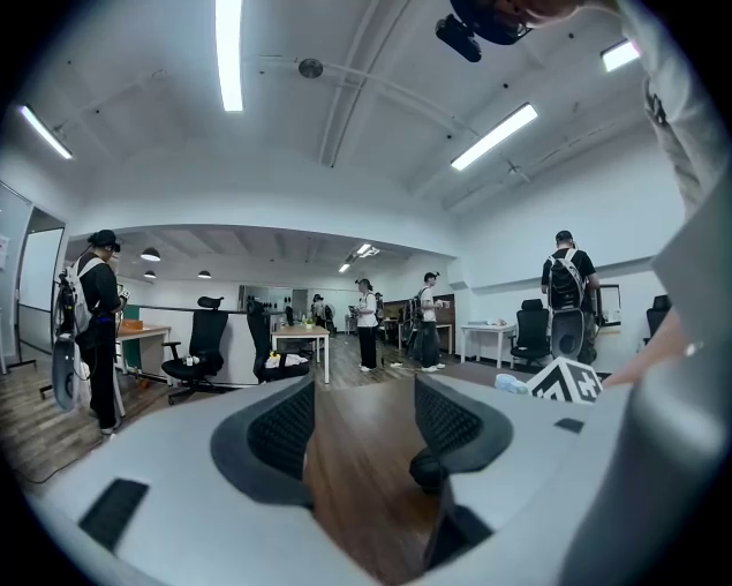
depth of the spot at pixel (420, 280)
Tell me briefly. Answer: 480 cm.
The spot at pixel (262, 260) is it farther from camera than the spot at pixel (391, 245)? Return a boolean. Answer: true
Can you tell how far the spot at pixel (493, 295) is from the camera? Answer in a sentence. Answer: It's 285 cm away.
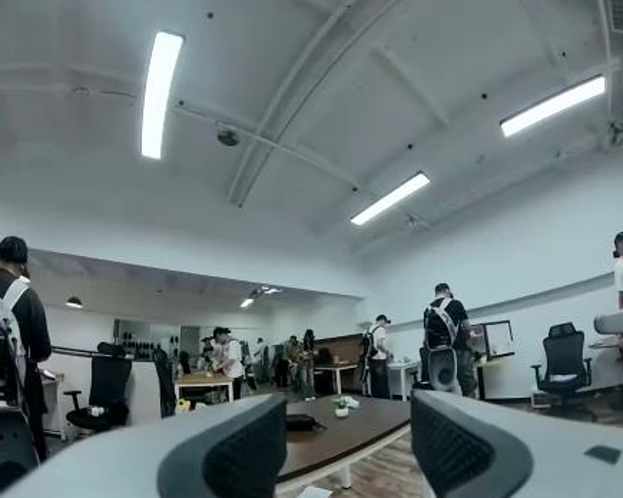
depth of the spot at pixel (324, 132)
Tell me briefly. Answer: 255 cm.
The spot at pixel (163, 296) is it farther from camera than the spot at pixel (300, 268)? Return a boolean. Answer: true
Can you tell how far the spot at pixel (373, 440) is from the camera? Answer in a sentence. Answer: It's 57 cm away.
